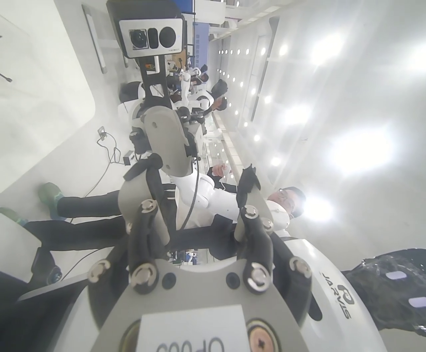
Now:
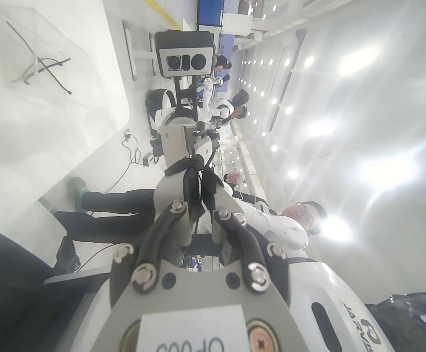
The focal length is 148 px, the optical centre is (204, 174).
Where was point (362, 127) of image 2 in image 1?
[334, 112]
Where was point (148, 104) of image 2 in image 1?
[123, 99]
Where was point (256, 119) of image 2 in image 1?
[238, 110]
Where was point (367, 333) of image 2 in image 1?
[343, 296]
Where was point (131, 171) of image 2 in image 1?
[111, 171]
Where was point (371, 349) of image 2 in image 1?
[347, 309]
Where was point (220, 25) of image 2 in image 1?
[193, 12]
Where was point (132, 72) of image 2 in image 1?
[101, 64]
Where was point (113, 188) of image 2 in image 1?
[92, 191]
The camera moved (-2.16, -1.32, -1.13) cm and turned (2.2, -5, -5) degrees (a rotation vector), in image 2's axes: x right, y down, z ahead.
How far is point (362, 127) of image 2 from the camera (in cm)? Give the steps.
Match in image 1: (334, 112)
Lens distortion: small
Corrected for the turn = (334, 112) rotated by (-2.2, 5, 5) degrees = (362, 126)
Disparity in y = 126 - 127 = -1 px, too small to triangulate
Estimated depth ~ 325.8 cm
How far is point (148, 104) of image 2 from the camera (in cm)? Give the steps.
Match in image 1: (123, 99)
Lens distortion: small
Corrected for the turn = (123, 99) rotated by (-2.2, 5, 5) degrees = (146, 103)
Disparity in x = 146 - 148 = -2 px, too small to triangulate
Estimated depth ~ 210.5 cm
